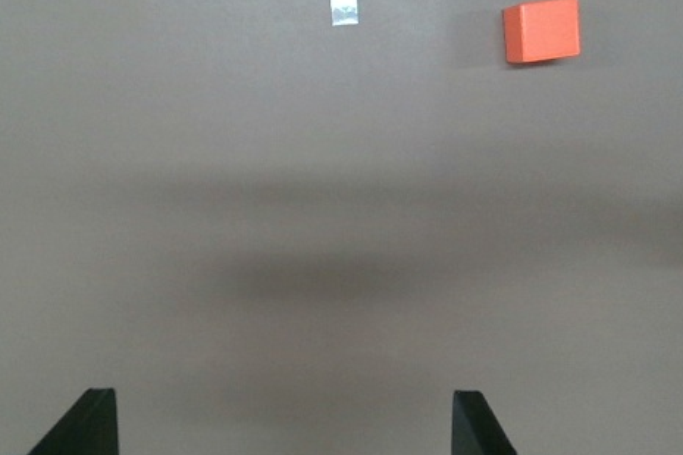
<question>The block at pixel column 541, row 28 is on the left or the right of the end effector?</question>
<answer>right</answer>
<question>How far away along the pointing direction is the block at pixel column 541, row 28 from the gripper fingertips in centimetres?</question>
<answer>33.5</answer>
<question>Vertically, in the gripper's view, how far is the block at pixel column 541, row 28 from the jaws' center line in centimetres?</question>
<answer>up: 17.0</answer>
